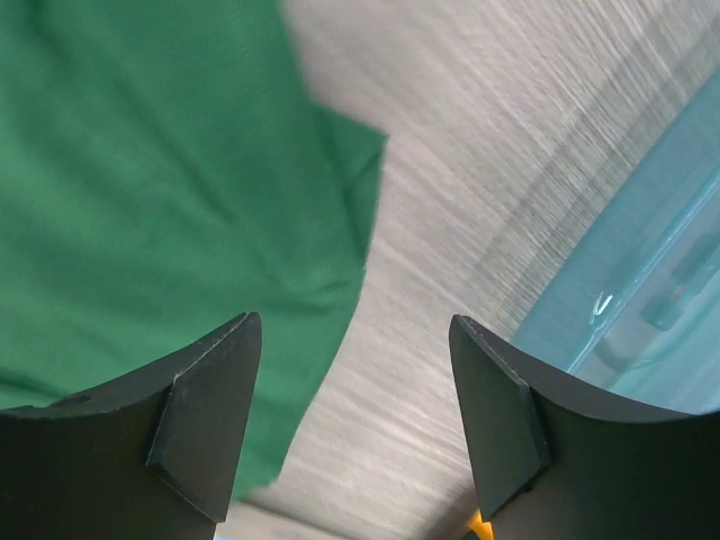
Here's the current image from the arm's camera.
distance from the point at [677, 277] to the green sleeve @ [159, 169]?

Approximately 32.9 centimetres

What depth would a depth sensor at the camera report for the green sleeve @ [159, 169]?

Approximately 18.8 centimetres

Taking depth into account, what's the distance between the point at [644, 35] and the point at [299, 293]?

Approximately 23.2 centimetres

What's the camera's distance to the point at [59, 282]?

Approximately 19.5 centimetres

